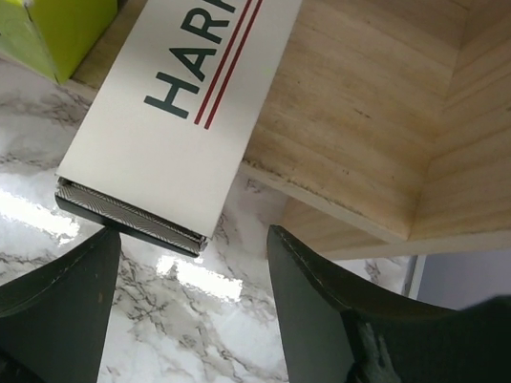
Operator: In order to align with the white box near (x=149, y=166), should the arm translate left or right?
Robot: Looks like left.
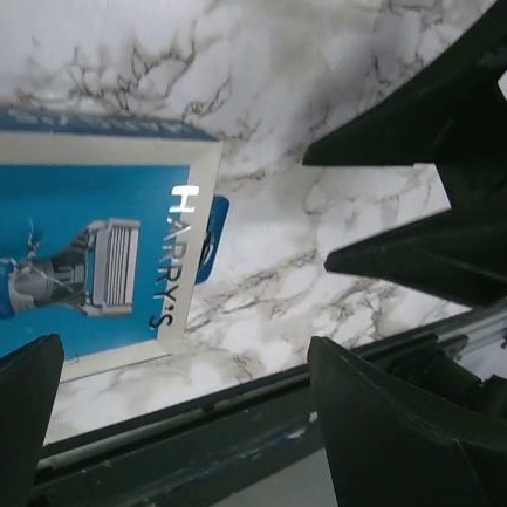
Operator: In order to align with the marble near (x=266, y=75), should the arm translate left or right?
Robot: Looks like right.
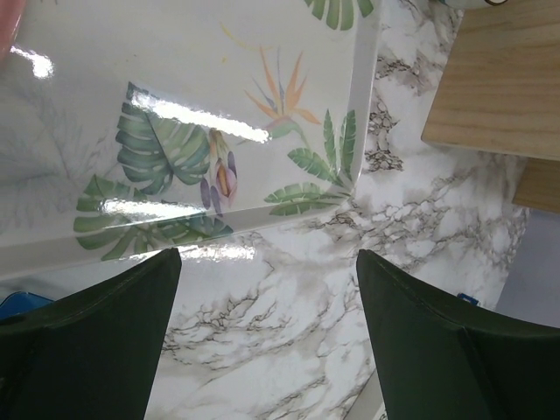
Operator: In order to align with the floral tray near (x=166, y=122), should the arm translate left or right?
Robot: Looks like left.
